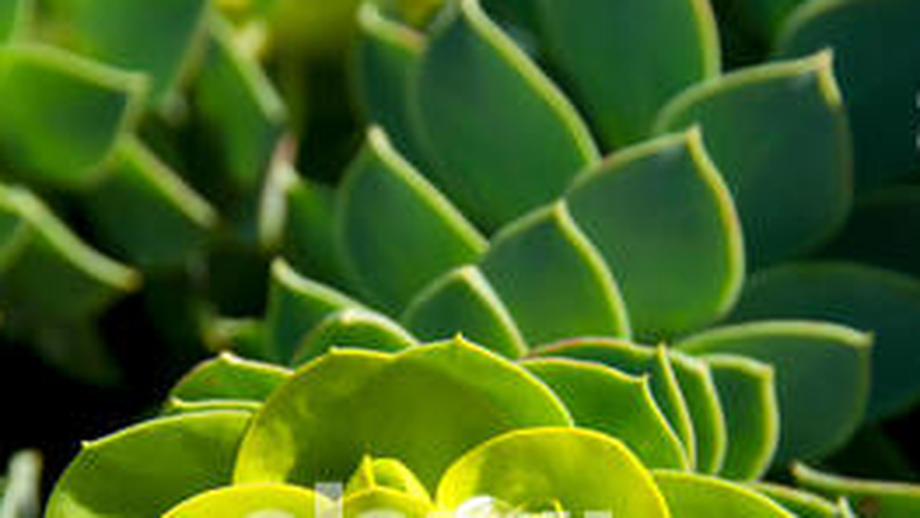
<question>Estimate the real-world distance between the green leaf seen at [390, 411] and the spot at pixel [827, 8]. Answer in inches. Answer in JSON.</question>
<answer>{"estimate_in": 2.9}</answer>
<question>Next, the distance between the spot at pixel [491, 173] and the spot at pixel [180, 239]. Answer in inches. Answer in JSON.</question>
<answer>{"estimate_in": 1.5}</answer>
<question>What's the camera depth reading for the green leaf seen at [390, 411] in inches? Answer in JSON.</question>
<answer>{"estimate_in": 9.5}</answer>
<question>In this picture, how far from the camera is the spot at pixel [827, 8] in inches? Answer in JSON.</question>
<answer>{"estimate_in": 11.2}</answer>
